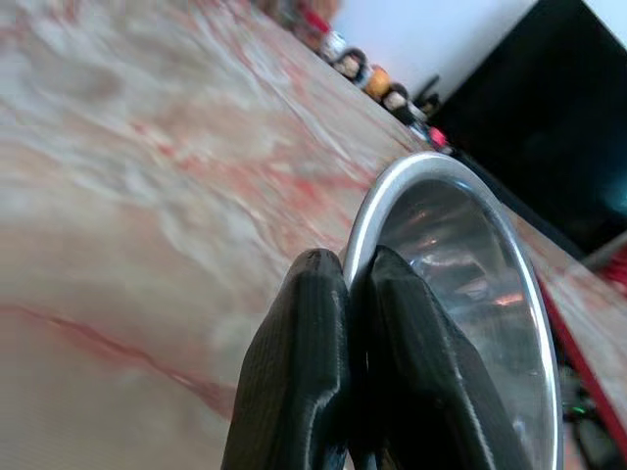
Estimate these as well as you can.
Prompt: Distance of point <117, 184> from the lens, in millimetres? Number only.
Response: 237

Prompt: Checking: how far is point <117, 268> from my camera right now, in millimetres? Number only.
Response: 199

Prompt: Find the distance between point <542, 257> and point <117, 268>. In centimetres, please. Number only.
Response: 86.0

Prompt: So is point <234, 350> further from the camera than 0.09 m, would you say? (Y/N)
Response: Y.

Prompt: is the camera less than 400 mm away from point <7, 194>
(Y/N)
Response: Y.

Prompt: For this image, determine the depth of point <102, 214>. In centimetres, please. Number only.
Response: 21.6

